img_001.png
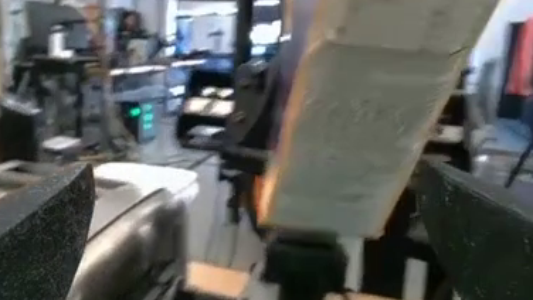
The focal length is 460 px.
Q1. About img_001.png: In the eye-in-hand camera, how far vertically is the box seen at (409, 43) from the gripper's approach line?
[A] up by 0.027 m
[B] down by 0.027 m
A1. [A]

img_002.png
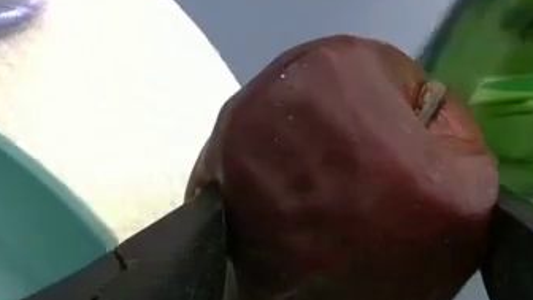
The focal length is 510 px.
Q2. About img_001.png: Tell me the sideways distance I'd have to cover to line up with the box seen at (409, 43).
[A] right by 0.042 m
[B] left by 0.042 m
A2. [A]

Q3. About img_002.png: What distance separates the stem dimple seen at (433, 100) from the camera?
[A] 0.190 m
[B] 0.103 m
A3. [B]

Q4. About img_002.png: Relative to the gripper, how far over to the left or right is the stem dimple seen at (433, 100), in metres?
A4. Right by 0.017 m.

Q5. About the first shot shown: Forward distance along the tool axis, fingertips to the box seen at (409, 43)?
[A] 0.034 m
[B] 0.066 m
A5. [A]

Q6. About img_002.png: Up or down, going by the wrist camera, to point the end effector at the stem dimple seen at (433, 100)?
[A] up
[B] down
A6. [A]

